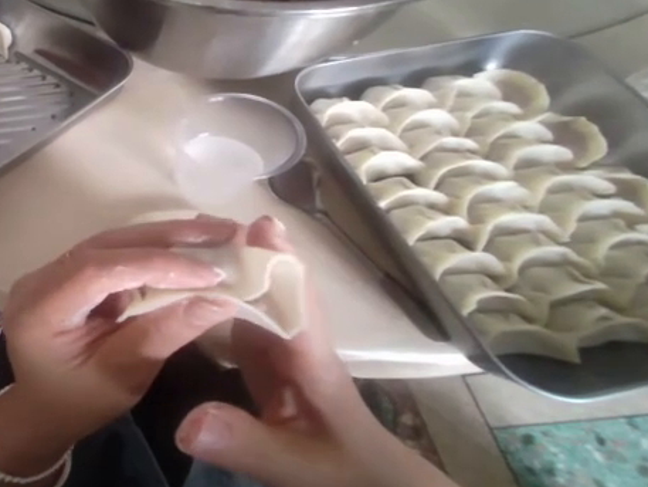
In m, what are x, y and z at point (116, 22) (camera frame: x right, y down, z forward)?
(-0.112, -0.179, 0.236)

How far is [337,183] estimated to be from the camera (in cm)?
31.5

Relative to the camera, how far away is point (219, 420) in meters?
0.143

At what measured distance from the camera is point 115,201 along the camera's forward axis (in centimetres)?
26.5

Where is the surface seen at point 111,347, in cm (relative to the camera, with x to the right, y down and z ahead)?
(-6.5, 4.8, 14.5)

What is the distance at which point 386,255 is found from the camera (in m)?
0.313

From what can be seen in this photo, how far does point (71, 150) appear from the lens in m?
0.261

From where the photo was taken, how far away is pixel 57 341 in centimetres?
13.3

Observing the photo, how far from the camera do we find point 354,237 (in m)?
0.315

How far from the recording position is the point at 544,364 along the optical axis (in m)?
0.323

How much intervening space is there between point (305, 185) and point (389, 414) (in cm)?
97.1

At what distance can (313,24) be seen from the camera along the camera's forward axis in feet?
0.942

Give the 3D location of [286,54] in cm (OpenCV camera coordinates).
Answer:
(-1.7, -16.7, 30.9)
